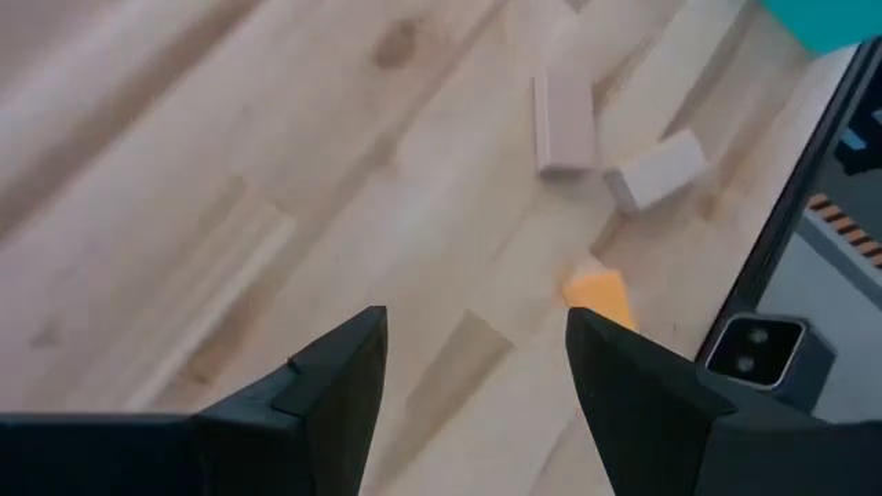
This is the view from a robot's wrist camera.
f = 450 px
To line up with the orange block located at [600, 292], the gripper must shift right.
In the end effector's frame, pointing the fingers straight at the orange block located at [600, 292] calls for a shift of 75 millimetres to the right and 49 millimetres down.
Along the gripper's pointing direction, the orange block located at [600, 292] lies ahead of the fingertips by 125 millimetres.
